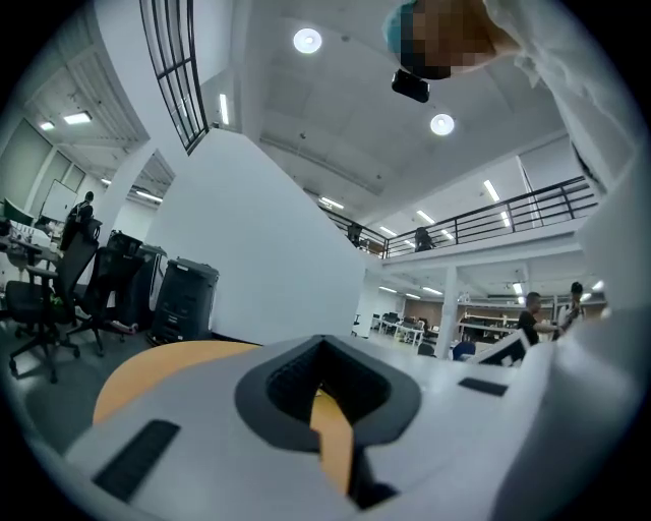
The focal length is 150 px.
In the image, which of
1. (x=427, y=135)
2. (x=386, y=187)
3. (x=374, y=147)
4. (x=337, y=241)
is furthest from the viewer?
(x=386, y=187)

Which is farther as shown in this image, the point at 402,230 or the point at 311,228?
the point at 402,230

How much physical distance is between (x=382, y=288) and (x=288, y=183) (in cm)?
728.9

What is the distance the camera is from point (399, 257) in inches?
168.82

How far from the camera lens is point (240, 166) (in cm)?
214.3

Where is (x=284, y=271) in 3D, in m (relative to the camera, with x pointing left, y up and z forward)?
(0.631, -0.161, 2.280)

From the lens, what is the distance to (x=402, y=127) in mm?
3268

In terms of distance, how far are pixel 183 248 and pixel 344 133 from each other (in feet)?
16.877

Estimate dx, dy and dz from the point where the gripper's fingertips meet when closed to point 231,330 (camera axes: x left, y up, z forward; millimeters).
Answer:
(1356, -943, 1773)

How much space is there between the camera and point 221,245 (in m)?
1.954

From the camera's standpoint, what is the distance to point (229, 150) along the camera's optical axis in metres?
2.076

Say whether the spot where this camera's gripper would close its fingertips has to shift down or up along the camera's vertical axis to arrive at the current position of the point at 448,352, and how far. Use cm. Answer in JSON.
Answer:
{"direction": "down", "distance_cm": 181.4}

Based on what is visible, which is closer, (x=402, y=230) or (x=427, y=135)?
(x=427, y=135)

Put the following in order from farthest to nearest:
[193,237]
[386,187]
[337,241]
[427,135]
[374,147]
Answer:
1. [386,187]
2. [374,147]
3. [427,135]
4. [337,241]
5. [193,237]

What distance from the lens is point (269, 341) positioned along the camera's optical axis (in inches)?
81.78

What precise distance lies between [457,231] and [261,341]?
15.338ft

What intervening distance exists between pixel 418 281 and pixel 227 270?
243.89 inches

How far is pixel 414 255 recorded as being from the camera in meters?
3.767

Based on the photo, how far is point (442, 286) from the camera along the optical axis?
202.83 inches

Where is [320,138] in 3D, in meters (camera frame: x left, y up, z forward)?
(0.164, 4.059, 4.325)

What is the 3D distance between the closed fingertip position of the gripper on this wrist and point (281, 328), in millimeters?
2378

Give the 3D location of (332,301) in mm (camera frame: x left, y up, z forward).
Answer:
(-106, -696, 2536)

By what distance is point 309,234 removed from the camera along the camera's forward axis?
2.501 m

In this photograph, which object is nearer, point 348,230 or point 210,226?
point 210,226

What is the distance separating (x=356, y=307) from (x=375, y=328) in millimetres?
6297

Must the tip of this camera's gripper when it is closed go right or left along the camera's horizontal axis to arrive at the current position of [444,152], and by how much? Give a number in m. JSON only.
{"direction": "right", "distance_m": 3.409}

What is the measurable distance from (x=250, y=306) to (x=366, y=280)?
478.7 centimetres
